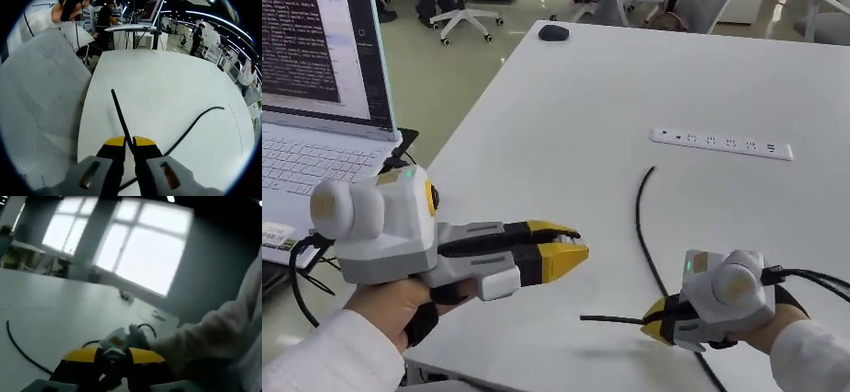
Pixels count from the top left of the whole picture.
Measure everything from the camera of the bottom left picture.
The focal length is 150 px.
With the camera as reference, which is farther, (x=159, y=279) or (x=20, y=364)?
(x=159, y=279)

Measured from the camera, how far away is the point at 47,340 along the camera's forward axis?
0.420 metres

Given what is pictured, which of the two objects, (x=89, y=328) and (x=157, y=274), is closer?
(x=89, y=328)

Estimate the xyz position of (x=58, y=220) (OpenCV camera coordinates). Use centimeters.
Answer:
(-208.6, -214.9, 347.1)

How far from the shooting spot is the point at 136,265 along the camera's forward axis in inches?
106.89

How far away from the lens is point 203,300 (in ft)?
7.289

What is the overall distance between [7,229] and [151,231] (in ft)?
10.577

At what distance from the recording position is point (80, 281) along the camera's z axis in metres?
1.640

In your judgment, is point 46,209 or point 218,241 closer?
point 218,241

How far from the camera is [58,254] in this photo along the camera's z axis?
3394 mm

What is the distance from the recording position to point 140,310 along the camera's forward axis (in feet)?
5.006

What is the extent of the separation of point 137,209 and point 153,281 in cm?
155.8

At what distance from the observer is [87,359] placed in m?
0.088

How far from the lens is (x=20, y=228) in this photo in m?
4.282

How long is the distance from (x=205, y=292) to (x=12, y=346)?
8.174 feet

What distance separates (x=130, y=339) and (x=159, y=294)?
7.649ft

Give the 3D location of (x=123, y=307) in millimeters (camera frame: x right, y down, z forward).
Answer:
(-65, 127, 1337)
